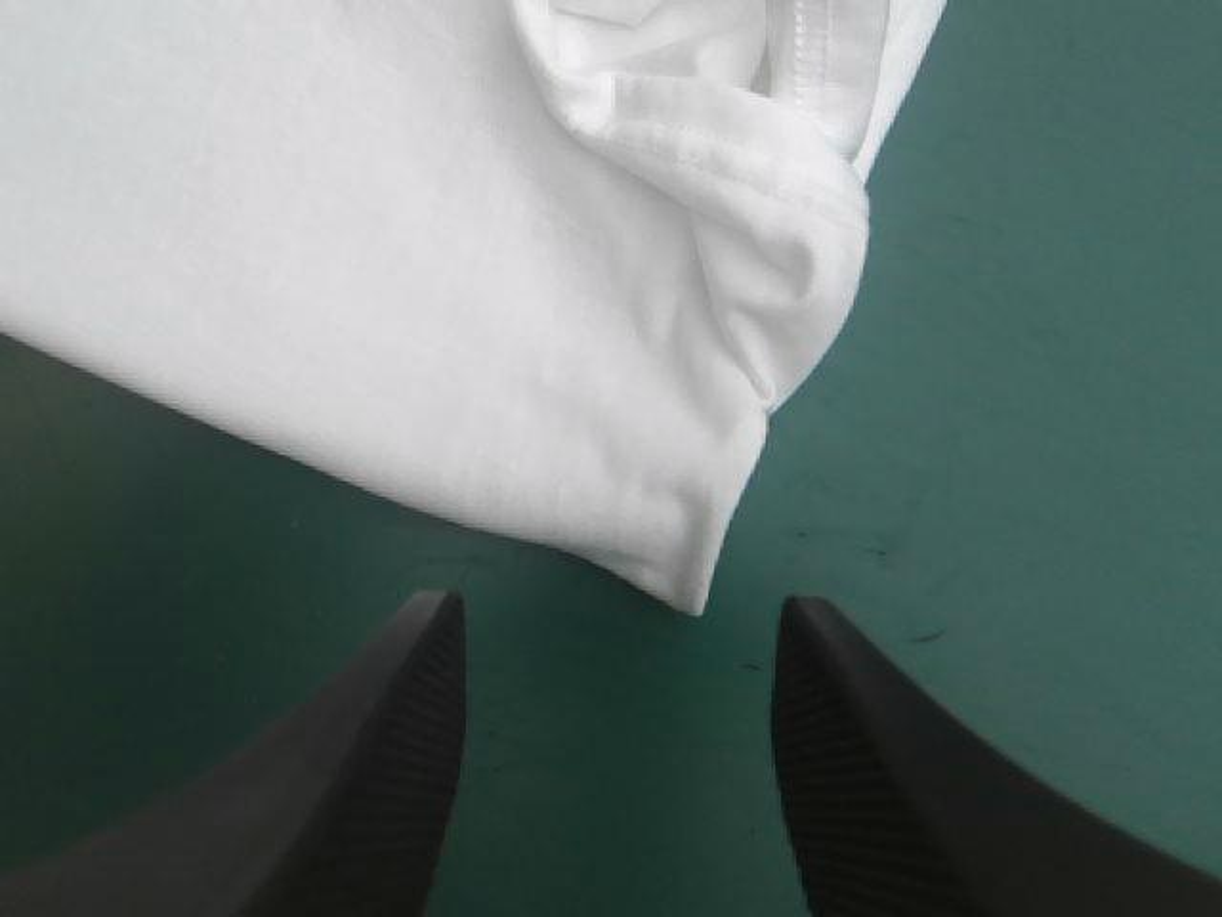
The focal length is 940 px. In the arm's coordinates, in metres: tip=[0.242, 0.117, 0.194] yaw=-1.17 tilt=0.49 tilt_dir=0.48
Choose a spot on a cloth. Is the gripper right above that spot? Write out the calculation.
Cloth: pixel (503, 262)
Going straight down, the gripper lands at: (628, 601)
Error right in the picture ≈ -0.033 m
Error up in the picture ≈ 0.084 m
Picture right, in the arm's axes = (cos(yaw), sin(yaw)) = (cos(-1.17), sin(-1.17)) = (0.390, -0.921)
Picture up, in the arm's axes = (-sin(yaw), cos(yaw)) = (0.921, 0.390)
Move = error right × picture right + error up × picture up = -0.033 × (0.390, -0.921) + 0.084 × (0.921, 0.390) = (0.064, 0.063) m
Goal = tip + move = (0.242, 0.117) + (0.064, 0.063) = (0.306, 0.180) m
Length of the move = √(0.064² + 0.063²) = 0.090 m
Lined up (within 0.02 m)? 0.090 ≥ 0.02, so no
